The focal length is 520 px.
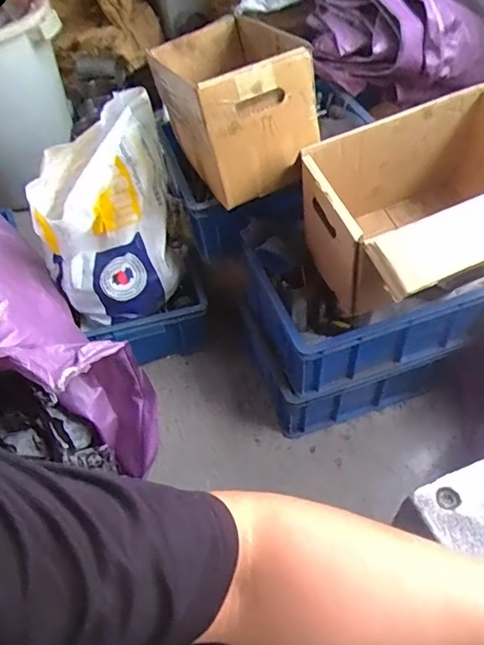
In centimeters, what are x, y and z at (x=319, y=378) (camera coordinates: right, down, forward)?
(13.0, 9.4, 86.5)

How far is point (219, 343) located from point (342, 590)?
31.68 inches

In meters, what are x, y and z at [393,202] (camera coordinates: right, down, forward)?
(0.273, -0.217, 0.929)

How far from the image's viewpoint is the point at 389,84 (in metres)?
1.02

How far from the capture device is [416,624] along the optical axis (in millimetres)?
339

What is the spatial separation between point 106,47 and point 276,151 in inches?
46.11

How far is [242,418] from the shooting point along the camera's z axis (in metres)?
1.04

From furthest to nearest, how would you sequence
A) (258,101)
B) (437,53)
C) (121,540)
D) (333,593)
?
(437,53), (258,101), (333,593), (121,540)

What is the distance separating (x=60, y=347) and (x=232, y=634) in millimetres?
466

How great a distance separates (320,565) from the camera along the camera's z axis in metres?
0.34

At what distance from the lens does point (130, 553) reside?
0.29 meters

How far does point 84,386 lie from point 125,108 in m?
0.47

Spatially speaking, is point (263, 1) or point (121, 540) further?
point (263, 1)

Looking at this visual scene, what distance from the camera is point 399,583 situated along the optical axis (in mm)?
343

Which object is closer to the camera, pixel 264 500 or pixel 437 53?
pixel 264 500

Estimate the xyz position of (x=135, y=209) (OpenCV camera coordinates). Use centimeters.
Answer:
(-19.3, -20.6, 93.7)

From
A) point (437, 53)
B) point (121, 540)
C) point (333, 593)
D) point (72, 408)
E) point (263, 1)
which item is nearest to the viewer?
point (121, 540)

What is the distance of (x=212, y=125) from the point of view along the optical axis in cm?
76.4

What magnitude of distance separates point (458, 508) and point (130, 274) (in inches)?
27.27

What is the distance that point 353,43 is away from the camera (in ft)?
3.29

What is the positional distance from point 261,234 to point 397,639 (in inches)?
28.34

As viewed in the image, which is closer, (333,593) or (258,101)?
(333,593)

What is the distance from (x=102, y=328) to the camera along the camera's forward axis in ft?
3.33
